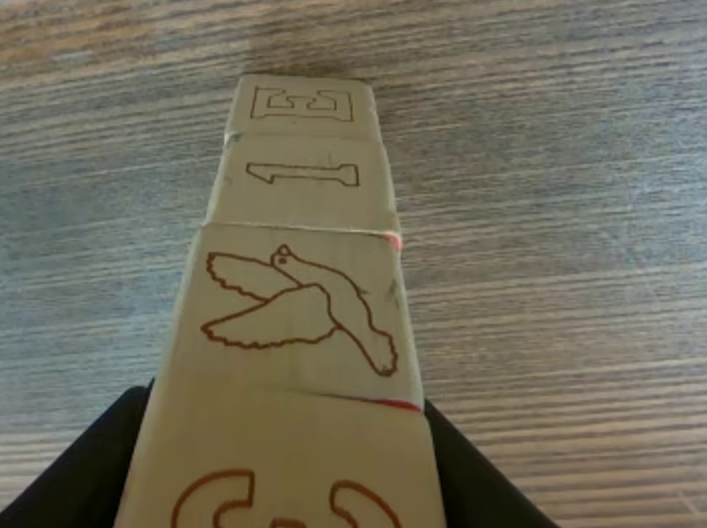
Please estimate the fingertips' distance from the tower at pixel column 301, row 303. Use cm. No need to be exact.
=> The gap is 2 centimeters.
Euclidean distance, fingertips → the top cube at pixel column 281, row 493 (cm)? No need to be exact.
=> roughly 3 centimeters
